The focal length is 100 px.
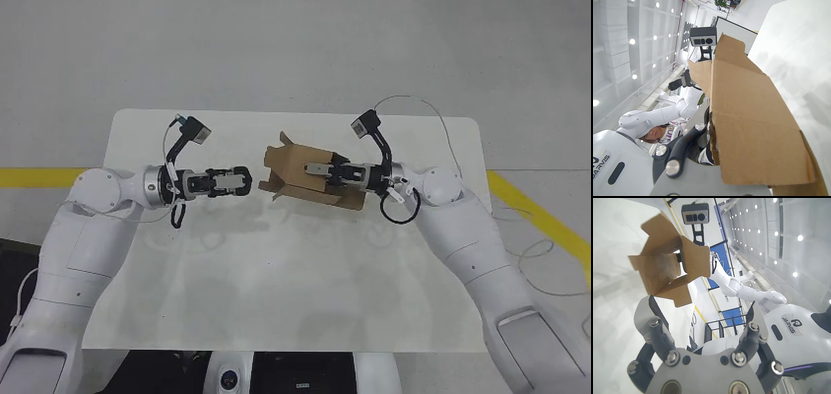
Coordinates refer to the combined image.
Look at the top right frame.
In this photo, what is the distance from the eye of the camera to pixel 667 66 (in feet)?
20.475

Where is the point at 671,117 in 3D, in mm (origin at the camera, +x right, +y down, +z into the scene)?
(-222, 104, 562)

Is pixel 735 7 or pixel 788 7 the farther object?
pixel 735 7

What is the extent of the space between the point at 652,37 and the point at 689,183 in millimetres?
5893

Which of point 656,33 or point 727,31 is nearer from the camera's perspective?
point 727,31

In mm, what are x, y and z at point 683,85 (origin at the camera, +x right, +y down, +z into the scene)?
(-73, -33, 259)

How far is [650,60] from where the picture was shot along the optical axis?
4.890 m

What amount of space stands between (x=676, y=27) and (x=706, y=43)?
6730 mm

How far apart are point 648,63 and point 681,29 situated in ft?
8.841

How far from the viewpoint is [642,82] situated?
4927 millimetres

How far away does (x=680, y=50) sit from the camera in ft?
20.109

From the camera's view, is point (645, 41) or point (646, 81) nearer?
point (645, 41)

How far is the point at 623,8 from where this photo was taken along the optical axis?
3.195m

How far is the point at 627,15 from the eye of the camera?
3.452 m

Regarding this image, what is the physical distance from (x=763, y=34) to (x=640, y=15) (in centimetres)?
521.8

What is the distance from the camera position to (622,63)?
4.095m

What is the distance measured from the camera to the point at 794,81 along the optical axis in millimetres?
220
